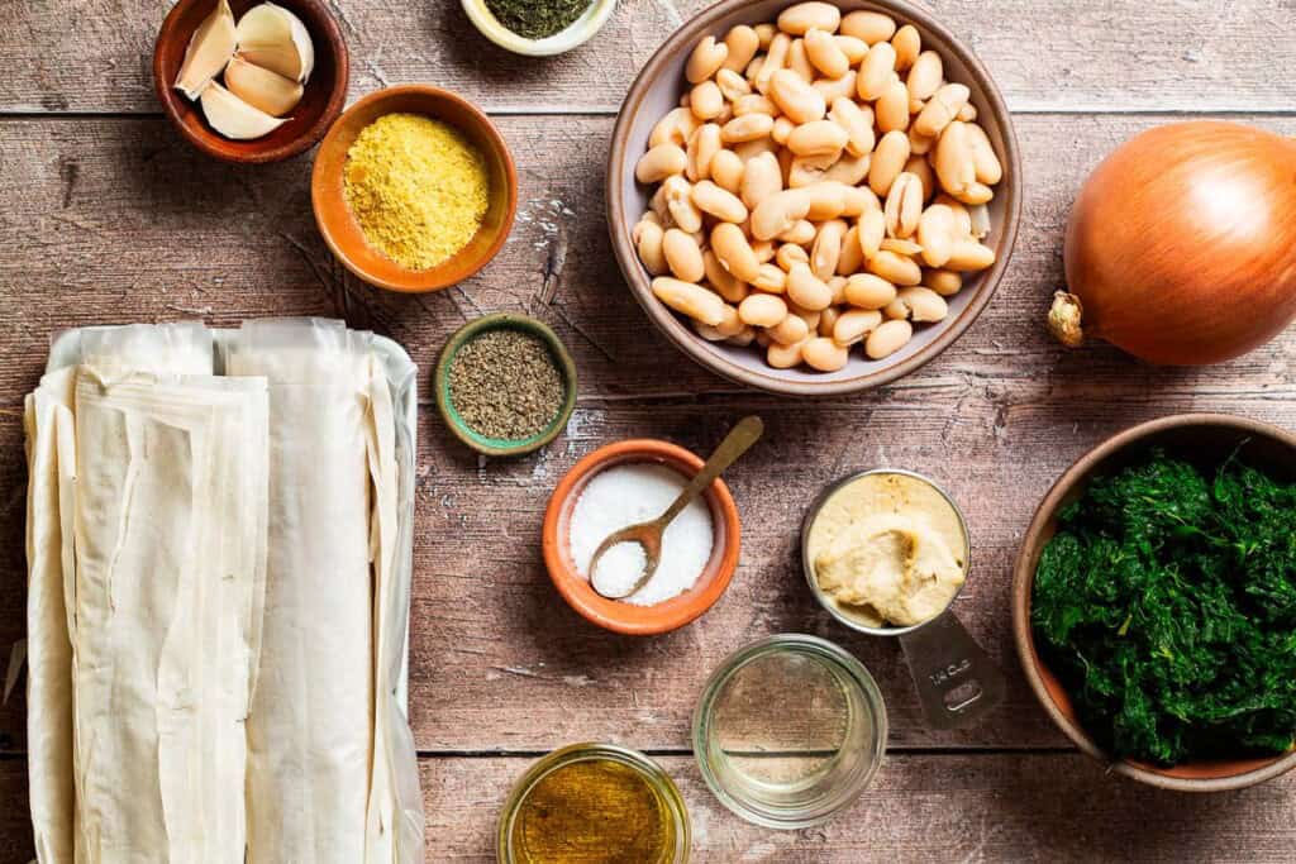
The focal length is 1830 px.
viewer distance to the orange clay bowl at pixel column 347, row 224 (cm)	64.7
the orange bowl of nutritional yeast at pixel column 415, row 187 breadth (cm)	7.3
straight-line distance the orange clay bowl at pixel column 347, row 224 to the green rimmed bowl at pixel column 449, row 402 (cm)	7.3
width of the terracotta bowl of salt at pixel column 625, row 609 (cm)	7.0
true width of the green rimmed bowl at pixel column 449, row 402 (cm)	5.2
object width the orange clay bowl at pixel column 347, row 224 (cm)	7.2
